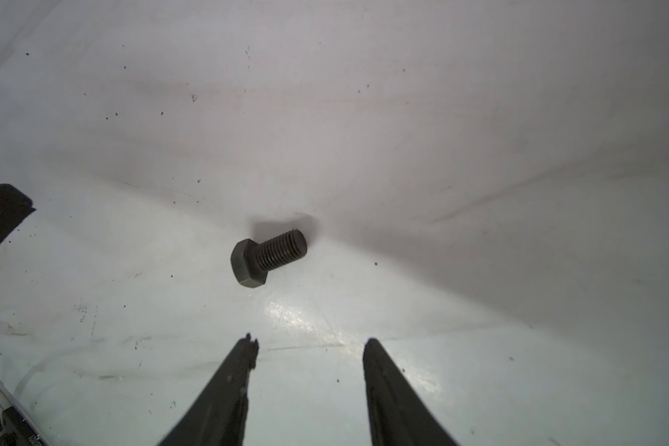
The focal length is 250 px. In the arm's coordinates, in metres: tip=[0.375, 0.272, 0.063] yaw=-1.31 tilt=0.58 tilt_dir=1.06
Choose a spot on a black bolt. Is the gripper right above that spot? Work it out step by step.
Black bolt: pixel (256, 258)
Spot straight below the gripper: (340, 301)
Gap right in the image: about -0.043 m
Gap up in the image: about 0.023 m
Image right, in the arm's axes = (cos(yaw), sin(yaw)) = (cos(-1.31), sin(-1.31)) = (0.258, -0.966)
Image up, in the arm's axes = (-sin(yaw), cos(yaw)) = (0.966, 0.258)
Move = gap right * image right + gap up * image up = -0.043 * (0.258, -0.966) + 0.023 * (0.966, 0.258) = (0.011, 0.047) m
New position = tip + move = (0.375, 0.272) + (0.011, 0.047) = (0.386, 0.319) m
Length of the move = sqrt(0.011^2 + 0.047^2) = 0.048 m
Lined up (within 0.02 m)? 0.048 >= 0.02, so no
